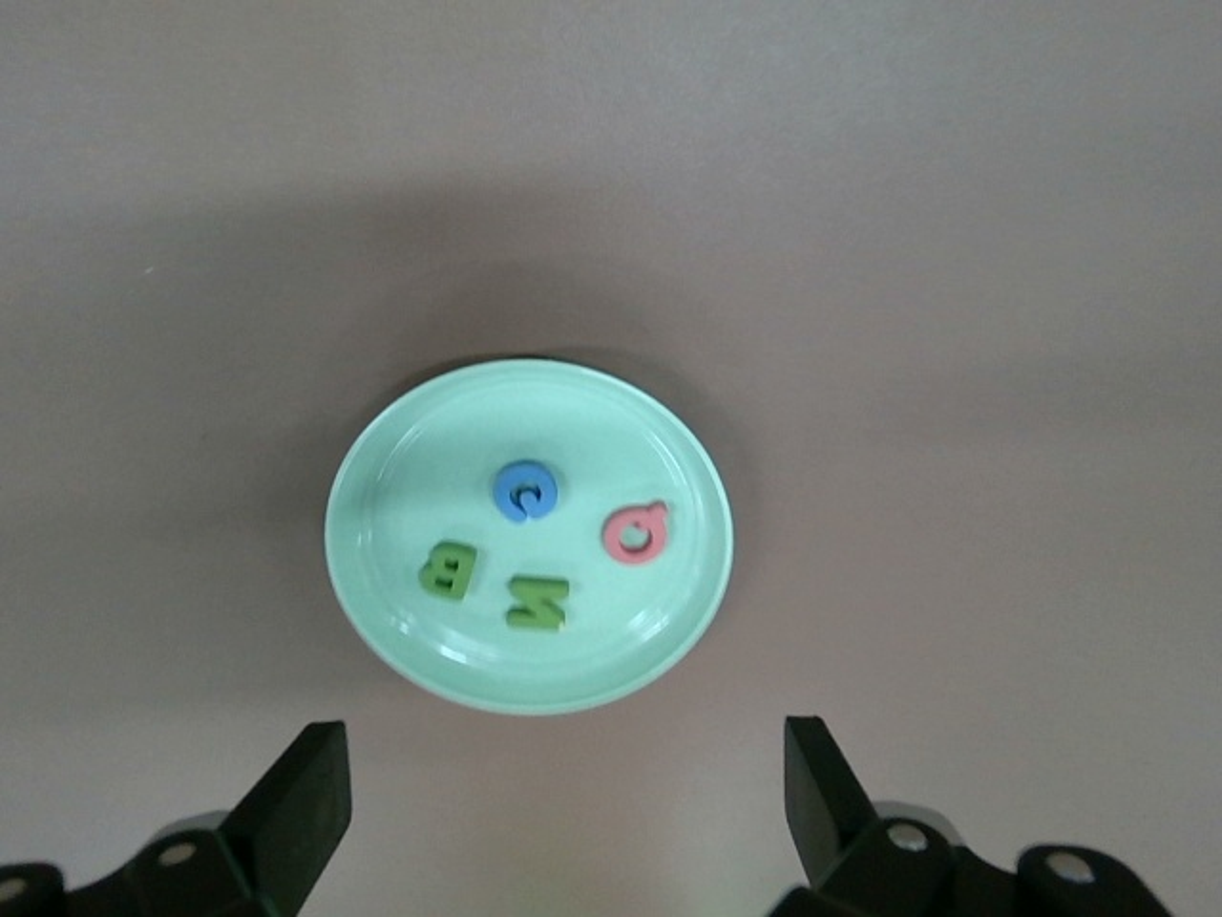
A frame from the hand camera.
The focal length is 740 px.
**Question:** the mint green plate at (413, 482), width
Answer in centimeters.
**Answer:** 19.6 centimeters.

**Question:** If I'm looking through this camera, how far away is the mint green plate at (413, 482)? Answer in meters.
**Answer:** 0.368 meters.

